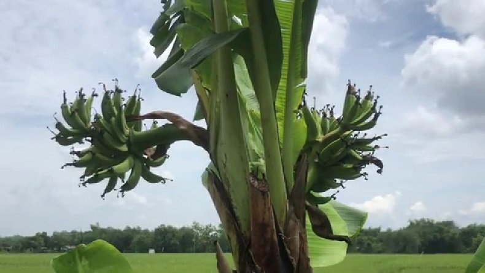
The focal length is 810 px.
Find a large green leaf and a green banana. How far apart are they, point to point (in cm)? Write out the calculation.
Large green leaf: at (190, 60), depth ≈ 207.7 cm
Green banana: at (343, 171), depth ≈ 261.6 cm
Offset in the image plane ≈ 55.4 cm
Depth offset = 261.6 - 207.7 = 53.9 cm
Straight-line distance = √(offset in the image plane² + depth offset²) = √(55.4² + 53.9²) = 77.3 cm
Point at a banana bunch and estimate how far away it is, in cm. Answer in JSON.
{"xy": [340, 144], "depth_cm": 260.6}
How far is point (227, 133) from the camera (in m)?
2.195
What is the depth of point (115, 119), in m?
2.571
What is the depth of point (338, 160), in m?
2.598
